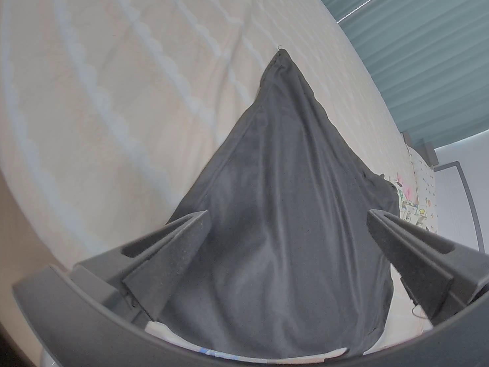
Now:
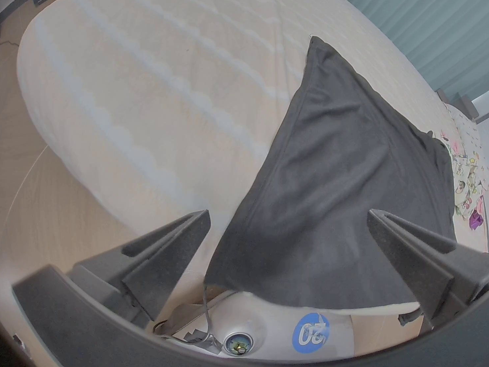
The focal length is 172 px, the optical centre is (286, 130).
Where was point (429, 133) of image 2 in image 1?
[382, 176]
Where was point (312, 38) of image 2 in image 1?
[279, 51]
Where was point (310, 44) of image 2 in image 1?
[273, 58]
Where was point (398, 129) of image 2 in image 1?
[347, 170]
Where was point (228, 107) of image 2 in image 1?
[129, 114]
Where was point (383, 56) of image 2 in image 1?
[355, 87]
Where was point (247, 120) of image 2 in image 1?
[145, 135]
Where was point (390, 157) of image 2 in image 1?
[328, 203]
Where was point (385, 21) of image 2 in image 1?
[370, 54]
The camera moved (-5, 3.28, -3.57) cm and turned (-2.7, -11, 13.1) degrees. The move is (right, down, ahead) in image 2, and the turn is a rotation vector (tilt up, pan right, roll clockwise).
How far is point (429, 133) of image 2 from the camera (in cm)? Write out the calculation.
In image 1: (382, 176)
Lens distortion: too large to triangulate
Estimated depth ≈ 44.0 cm
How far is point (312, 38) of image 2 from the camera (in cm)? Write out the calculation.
In image 1: (279, 51)
Lens distortion: too large to triangulate
Estimated depth ≈ 33.4 cm
